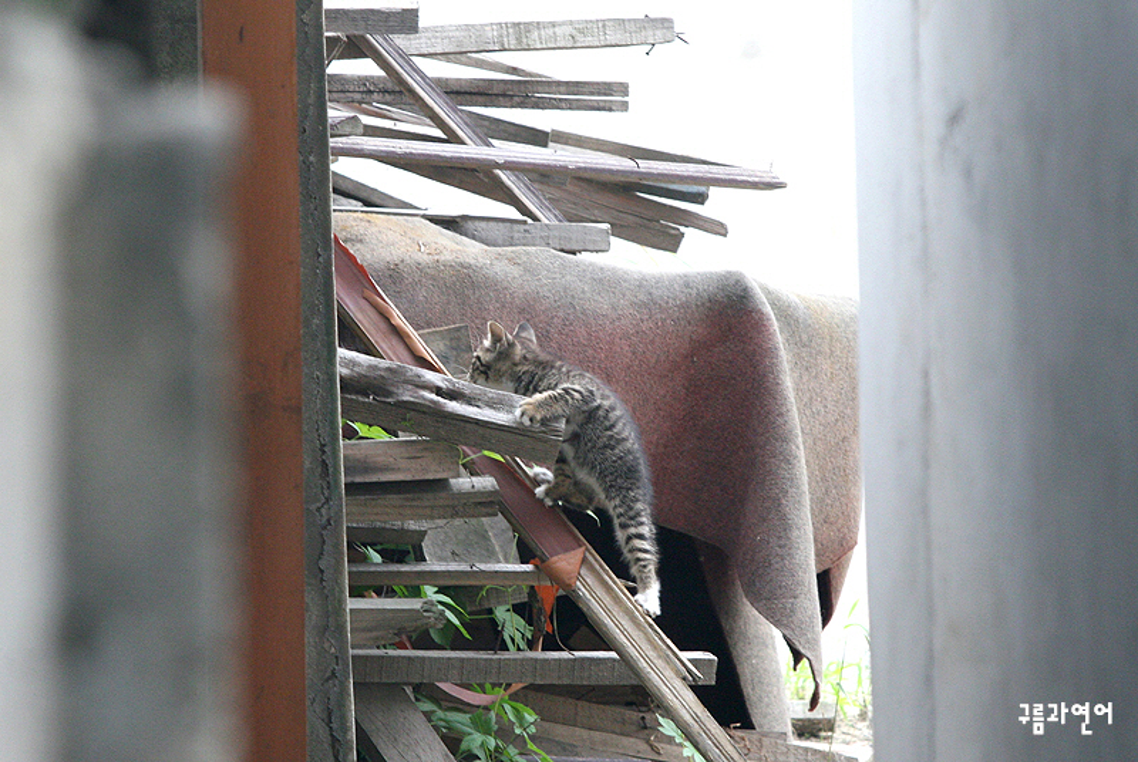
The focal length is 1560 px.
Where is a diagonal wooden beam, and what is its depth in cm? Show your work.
Position in the image: (451, 120)
Opposite edges: (366, 37), (551, 219)
Size in the image = sqrt((551 - 366)^2 + (219 - 37)^2) = 260 px
True size ≈ 30.3 cm
Distance from the camera = focal length * true size / size in the image = 1560 * 30.3 / 260 = 181.8 cm
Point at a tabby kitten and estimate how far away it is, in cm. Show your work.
Position in the image: (583, 444)
Opposite edges: (492, 322), (657, 614)
Size in the image = sqrt((657 - 492)^2 + (614 - 322)^2) = 335 px
True size ≈ 36.2 cm
Distance from the camera = focal length * true size / size in the image = 1560 * 36.2 / 335 = 168.6 cm
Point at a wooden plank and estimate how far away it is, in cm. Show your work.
Position in the image: (555, 164)
Opposite edges: (333, 147), (785, 185)
Size in the image = sqrt((785 - 333)^2 + (185 - 147)^2) = 454 px
True size ≈ 51.1 cm
Distance from the camera = focal length * true size / size in the image = 1560 * 51.1 / 454 = 175.6 cm
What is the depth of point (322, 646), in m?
1.018
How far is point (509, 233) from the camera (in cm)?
176.2
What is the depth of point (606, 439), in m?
1.645
